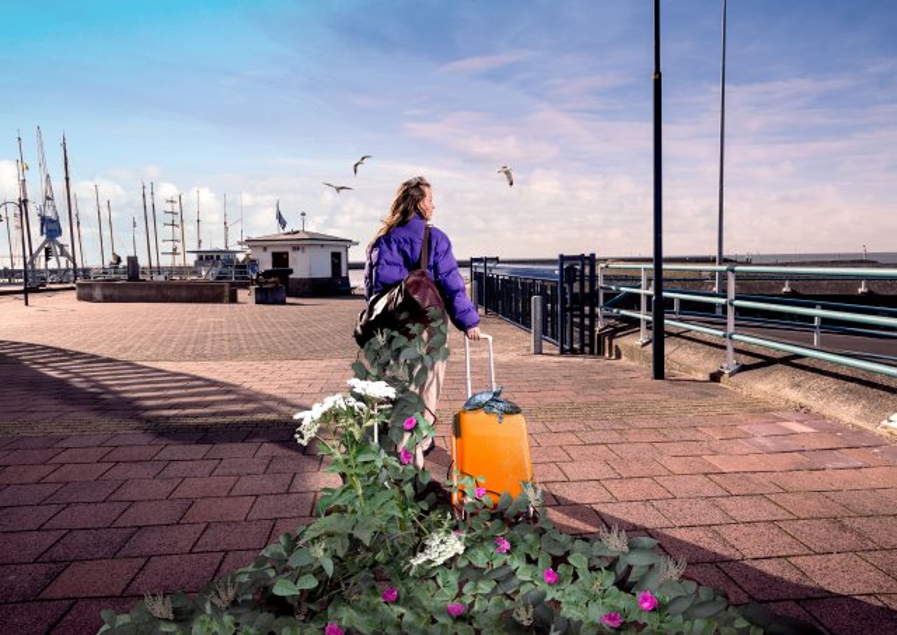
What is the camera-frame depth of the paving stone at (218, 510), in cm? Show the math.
Edges: (188, 510), (250, 508)
True size across the line of sight ≈ 33.9 cm
Size in pixels = √((250 − 188)² + (510 − 508)²) = 62 px
Focal length ≈ 640 px
Depth = focal length × true size / size in pixels = 640 × 33.9 / 62 = 349.9 cm
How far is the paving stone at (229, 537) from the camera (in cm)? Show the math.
Edges: (200, 537), (269, 534)
True size across the line of sight ≈ 33.9 cm
Size in pixels = √((269 − 200)² + (537 − 534)²) = 69 px
Depth = focal length × true size / size in pixels = 640 × 33.9 / 69 = 314.4 cm
